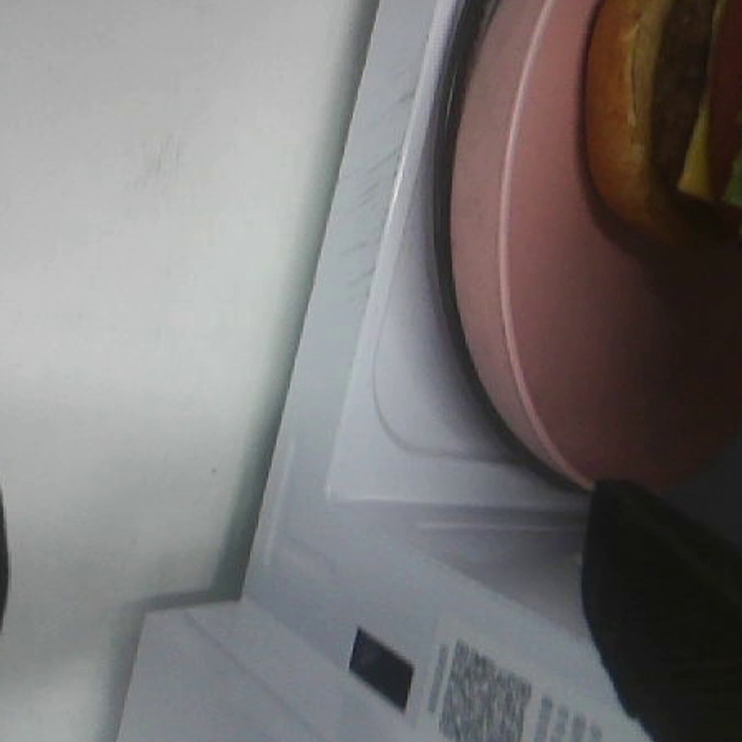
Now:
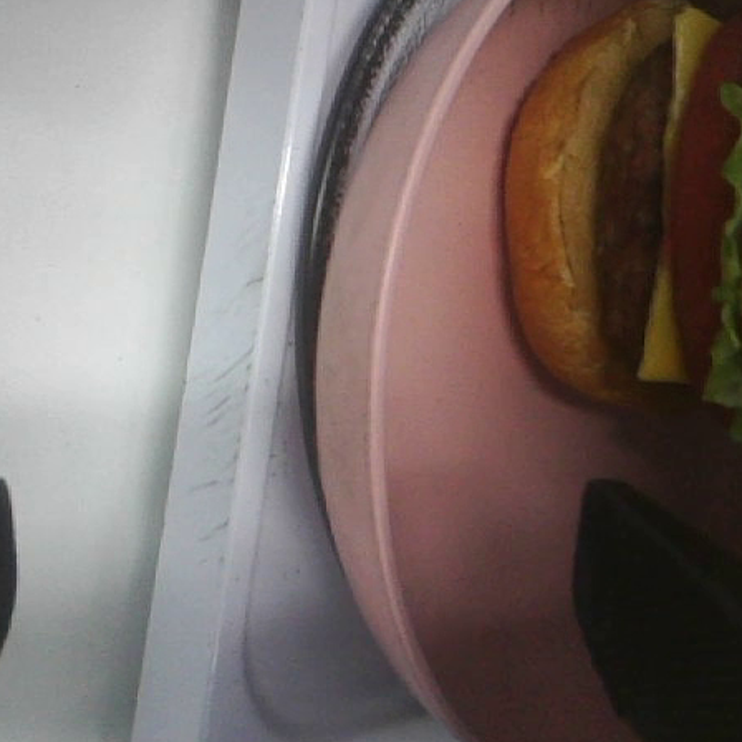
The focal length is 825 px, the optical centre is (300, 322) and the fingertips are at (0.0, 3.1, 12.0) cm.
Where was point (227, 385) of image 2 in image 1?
[378, 174]
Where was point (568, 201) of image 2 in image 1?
[639, 59]
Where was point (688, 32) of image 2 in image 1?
out of view
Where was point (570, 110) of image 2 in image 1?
out of view
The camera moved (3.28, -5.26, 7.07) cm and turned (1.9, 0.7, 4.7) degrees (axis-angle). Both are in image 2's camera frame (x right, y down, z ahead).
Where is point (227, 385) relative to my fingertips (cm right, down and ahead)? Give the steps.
In image 1: (378, 174)
Lens distortion: small
With the camera's turn undone = (378, 174) rotated by (-1.9, -0.7, -4.7) degrees = (356, 197)
Shift in y = 197 − 385 = -188 px
Pixels from centre = 197 − 322 = -125 px
Depth = (focal length × move down − pixels from centre × move ahead) / shift = (825 × (-5.26) − (-125) × 7.07) / (-188) = (-4339.5 − (-883.75)) / (-188) = -3455.75 / (-188) = 18.4 cm
Right of the camera = (x − centre x) × depth / focal length = (227 − 300) × 18.4 / 825 = -1.6 cm
Down from the camera = (y − centre y) × depth / focal length = (385 − 322) × 18.4 / 825 = 1.4 cm
From the fingertips = (right, down, depth) − fingertips = (-1.6, 1.4, 18.4) − (0.0, 3.1, 12.0) = (-1.6, -1.7, 6.4) cm
Between the fingers? no
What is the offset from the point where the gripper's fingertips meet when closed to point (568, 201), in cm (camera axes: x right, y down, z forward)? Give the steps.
In image 1: (639, 59)
Lens distortion: small
With the camera's turn undone = (639, 59) rotated by (-1.9, -0.7, -4.7) degrees = (603, 64)
Shift in y = 64 − 201 = -137 px
Pixels from centre = 64 − 322 = -258 px
Depth = (focal length × move down − pixels from centre × move ahead) / shift = (825 × (-5.26) − (-258) × 7.07) / (-137) = (-4339.5 − (-1824.06)) / (-137) = -2515.44 / (-137) = 18.4 cm
Right of the camera = (x − centre x) × depth / focal length = (568 − 300) × 18.4 / 825 = 6.0 cm
Down from the camera = (y − centre y) × depth / focal length = (201 − 322) × 18.4 / 825 = -2.7 cm
From the fingertips = (right, down, depth) − fingertips = (6.0, -2.7, 18.4) − (0.0, 3.1, 12.0) = (6.0, -5.8, 6.4) cm
Between the fingers? no
